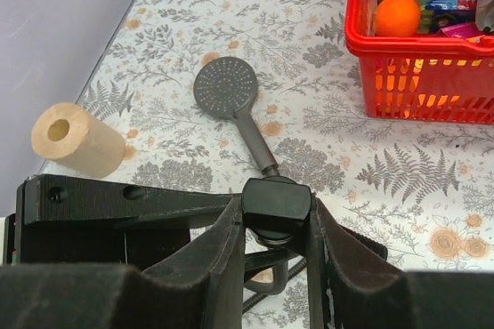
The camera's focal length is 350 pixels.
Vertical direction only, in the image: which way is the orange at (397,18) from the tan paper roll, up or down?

up

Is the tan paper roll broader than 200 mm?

nope

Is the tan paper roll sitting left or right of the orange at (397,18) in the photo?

left

